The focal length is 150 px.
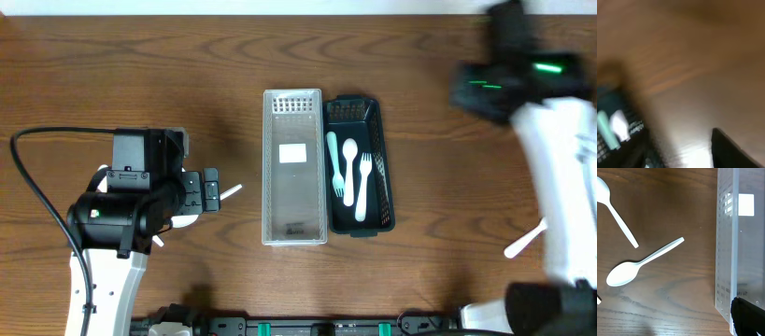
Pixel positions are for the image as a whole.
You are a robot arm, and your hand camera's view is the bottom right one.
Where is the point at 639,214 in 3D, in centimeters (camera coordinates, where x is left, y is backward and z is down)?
(8.2, -29.0, -7.3)

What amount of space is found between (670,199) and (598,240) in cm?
16.3

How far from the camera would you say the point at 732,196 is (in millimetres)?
248

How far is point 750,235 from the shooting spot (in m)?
0.335

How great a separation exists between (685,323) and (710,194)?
0.871ft

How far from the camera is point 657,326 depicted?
296 millimetres

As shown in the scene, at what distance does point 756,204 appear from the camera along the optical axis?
1.109ft

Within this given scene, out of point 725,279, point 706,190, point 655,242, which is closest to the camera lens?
point 725,279

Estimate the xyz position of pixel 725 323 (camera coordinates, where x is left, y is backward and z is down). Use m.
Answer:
(-0.091, -0.325, 0.146)

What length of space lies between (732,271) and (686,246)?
10.6cm

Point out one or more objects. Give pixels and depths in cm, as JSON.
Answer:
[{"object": "white spoons", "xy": [620, 275], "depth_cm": 28.0}]

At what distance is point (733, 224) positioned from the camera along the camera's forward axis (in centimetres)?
23.9

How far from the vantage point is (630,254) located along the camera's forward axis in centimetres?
28.6

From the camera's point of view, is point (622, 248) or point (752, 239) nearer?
point (622, 248)

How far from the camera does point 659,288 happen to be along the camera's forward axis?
0.297 meters

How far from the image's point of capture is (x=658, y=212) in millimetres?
298

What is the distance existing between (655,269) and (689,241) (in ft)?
0.291

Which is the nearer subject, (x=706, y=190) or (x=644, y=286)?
(x=644, y=286)
